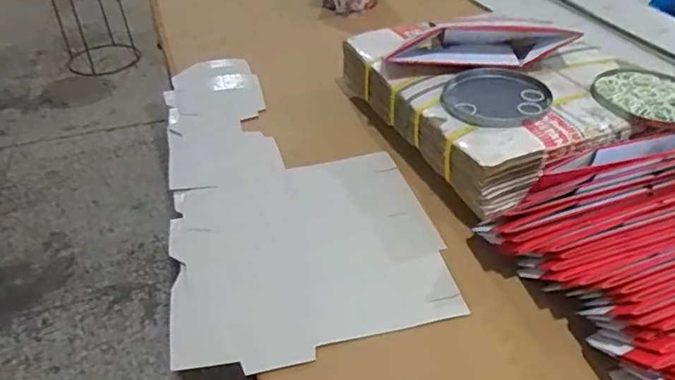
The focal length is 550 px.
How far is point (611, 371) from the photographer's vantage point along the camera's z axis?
2.081 ft

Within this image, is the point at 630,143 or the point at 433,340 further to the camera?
the point at 630,143

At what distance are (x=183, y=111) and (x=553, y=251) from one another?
79.1 centimetres

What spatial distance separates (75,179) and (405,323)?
2060mm

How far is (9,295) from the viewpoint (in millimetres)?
1890

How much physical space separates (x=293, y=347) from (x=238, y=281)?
0.15 metres

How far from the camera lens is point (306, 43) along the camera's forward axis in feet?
5.82

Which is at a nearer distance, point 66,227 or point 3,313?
point 3,313

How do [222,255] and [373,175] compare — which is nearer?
[222,255]

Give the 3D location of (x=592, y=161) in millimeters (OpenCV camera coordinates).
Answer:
(363, -41, 777)

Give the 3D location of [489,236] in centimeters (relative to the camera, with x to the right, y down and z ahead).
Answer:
(21.3, 6.6, 76.6)

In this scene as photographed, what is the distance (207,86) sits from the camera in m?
1.23

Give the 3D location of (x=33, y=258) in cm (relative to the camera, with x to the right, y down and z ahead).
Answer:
(-103.0, 23.4, 192.4)

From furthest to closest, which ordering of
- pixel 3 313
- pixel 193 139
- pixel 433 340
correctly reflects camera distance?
1. pixel 3 313
2. pixel 193 139
3. pixel 433 340

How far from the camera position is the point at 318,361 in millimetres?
663

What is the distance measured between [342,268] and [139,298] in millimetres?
1167

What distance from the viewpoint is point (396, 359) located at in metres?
0.66

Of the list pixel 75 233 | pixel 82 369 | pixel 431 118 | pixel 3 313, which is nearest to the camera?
pixel 431 118

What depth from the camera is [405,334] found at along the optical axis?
2.256 feet

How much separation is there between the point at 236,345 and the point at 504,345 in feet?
1.07

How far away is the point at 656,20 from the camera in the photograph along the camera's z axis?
146.2cm

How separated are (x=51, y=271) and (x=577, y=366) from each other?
177.7 cm

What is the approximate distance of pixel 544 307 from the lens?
0.72 m
